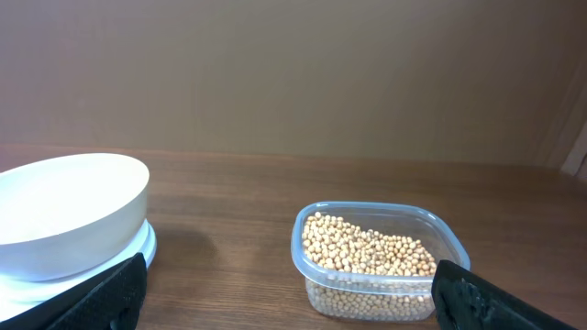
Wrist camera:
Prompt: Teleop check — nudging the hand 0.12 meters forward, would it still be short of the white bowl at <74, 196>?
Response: Yes.

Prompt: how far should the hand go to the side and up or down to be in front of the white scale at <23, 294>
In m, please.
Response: Left: 0.237 meters; down: 0.142 meters.

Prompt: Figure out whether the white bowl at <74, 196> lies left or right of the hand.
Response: Left.

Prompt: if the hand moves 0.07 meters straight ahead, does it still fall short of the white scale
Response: Yes.

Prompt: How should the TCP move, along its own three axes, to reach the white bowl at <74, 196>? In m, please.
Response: Left: 0.268 meters; down: 0.116 meters; forward: 0.241 meters.

